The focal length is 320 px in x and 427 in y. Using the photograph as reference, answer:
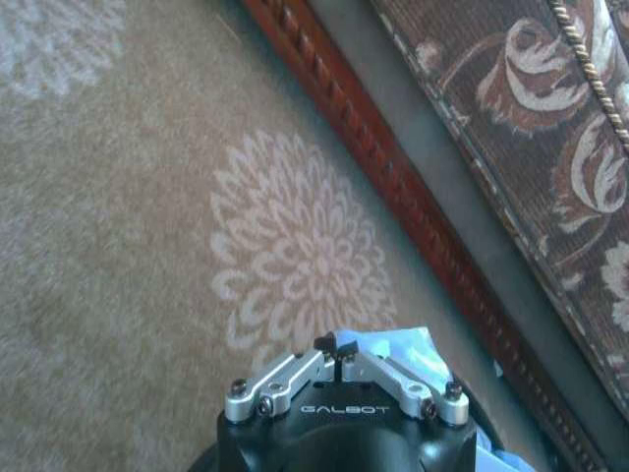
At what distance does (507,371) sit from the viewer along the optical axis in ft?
2.694

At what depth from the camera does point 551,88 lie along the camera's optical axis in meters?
0.439

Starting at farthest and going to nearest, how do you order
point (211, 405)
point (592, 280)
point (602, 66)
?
point (592, 280)
point (602, 66)
point (211, 405)

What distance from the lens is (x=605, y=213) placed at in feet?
1.635

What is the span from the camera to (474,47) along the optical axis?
431mm

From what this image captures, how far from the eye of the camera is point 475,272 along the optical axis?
0.709 meters

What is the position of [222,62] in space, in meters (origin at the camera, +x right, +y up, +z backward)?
(-0.176, 0.245, -0.585)

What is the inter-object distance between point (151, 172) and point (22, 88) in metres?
0.140

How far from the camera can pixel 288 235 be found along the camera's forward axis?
0.556m

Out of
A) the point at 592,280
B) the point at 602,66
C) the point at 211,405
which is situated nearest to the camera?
the point at 211,405

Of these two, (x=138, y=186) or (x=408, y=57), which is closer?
(x=138, y=186)

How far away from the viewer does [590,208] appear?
49.8 centimetres

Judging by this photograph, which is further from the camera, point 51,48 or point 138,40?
point 138,40

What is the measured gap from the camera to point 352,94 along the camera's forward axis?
1.902ft

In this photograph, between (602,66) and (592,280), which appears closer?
(602,66)

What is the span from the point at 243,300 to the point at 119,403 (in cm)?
17.3

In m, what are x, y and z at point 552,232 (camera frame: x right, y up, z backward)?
(0.385, 0.011, -0.523)

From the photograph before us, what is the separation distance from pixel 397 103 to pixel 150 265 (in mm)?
446

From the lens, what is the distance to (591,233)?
0.514 metres

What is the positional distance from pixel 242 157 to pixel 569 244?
1.823ft

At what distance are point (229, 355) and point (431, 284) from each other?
0.633 metres

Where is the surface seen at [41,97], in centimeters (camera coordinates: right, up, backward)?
(-31.3, 12.2, -36.0)

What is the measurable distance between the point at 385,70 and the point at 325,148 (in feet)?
0.691
